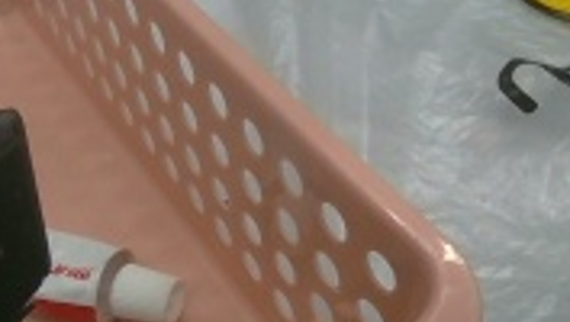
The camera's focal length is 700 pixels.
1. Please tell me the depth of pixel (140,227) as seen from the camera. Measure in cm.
about 22.7 cm
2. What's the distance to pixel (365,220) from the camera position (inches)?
about 5.2 in
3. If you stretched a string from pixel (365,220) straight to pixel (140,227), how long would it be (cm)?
about 11.3 cm
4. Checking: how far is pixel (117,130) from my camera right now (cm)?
about 24.9 cm
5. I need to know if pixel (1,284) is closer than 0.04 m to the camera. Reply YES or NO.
NO
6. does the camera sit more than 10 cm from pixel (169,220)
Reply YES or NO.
YES
